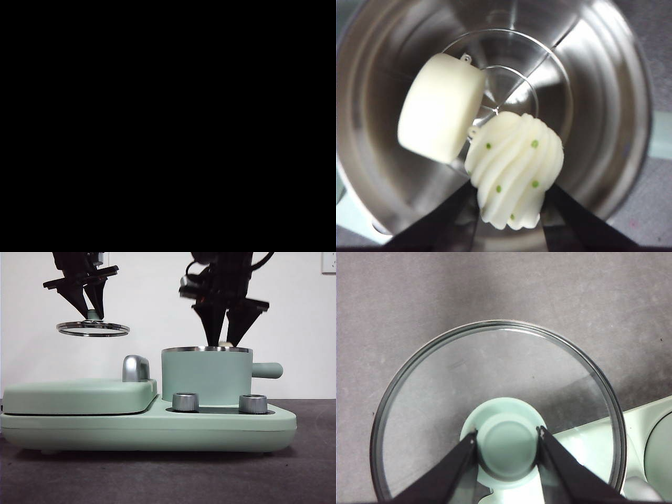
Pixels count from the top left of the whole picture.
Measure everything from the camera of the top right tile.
Does the ridged bun at x=514, y=168 fit in 20 mm of space side to side?
No.
i wonder if the smooth cream bun at x=441, y=115 is wider than 50 mm
No.
Give an estimate of the distance between the ridged bun at x=514, y=168 and the smooth cream bun at x=441, y=115. I need it in millimeters.
49
From this vantage point, how far off is the smooth cream bun at x=441, y=115 in millimeters?
119
